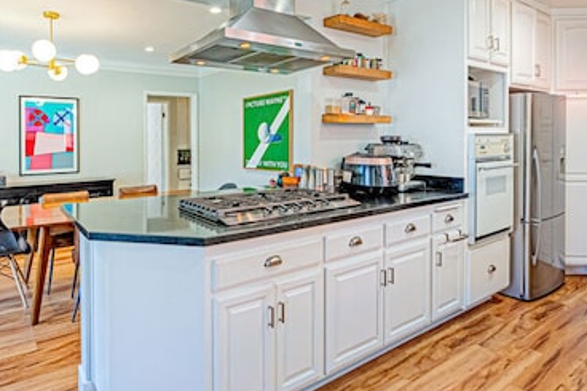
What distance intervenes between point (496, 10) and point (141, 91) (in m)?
4.41

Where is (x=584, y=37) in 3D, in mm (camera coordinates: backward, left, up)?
(-4122, -2536, 1428)

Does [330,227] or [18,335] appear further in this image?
[18,335]

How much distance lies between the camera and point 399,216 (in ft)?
8.29

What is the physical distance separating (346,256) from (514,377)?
1121 mm

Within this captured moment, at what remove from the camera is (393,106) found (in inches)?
138

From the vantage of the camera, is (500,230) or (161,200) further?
(500,230)

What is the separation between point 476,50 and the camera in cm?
317

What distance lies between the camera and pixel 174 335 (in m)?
1.69

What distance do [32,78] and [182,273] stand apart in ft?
14.9

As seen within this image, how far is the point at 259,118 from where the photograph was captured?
517cm

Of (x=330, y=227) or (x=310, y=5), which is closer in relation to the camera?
(x=330, y=227)

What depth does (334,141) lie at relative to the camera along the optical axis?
317cm

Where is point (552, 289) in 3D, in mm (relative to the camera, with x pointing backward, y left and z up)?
(-3846, -2029, -733)

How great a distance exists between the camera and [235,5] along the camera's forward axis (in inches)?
92.7

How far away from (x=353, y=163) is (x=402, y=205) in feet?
2.13

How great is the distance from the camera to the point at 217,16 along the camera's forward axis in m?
3.64

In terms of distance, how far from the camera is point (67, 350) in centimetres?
247

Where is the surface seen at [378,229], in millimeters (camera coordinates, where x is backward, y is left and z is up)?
(-2399, -435, -171)

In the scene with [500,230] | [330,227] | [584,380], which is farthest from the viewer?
[500,230]

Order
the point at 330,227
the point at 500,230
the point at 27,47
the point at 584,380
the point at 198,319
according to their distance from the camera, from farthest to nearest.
the point at 27,47 → the point at 500,230 → the point at 584,380 → the point at 330,227 → the point at 198,319

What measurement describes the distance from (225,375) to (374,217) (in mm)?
1109

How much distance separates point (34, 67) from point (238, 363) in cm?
482
